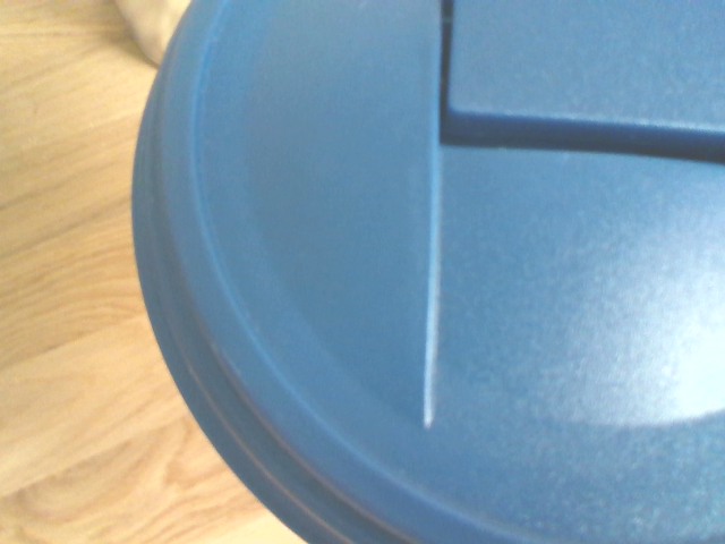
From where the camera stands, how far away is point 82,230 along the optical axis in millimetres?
316

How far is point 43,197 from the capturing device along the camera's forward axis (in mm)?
320

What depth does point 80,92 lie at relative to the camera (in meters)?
0.338

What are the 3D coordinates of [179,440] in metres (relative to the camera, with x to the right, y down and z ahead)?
(-0.077, 0.073, 0.290)

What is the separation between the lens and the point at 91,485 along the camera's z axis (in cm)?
28.2

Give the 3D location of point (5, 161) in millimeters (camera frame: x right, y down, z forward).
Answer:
(-167, -49, 324)

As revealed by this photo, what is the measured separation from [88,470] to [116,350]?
0.050m

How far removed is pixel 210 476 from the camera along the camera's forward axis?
0.287 meters

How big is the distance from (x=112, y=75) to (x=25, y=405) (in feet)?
0.533

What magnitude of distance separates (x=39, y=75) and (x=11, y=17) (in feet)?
0.127

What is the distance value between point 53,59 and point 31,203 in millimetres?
78

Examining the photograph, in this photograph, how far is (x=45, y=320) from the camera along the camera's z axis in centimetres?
30.2

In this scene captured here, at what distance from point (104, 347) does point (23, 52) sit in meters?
0.158

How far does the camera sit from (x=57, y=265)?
31.0 cm

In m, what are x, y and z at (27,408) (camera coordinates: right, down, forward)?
(-0.140, 0.060, 0.289)

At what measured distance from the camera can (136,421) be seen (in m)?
0.291

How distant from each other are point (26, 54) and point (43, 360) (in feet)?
0.509

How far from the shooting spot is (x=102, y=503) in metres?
0.280
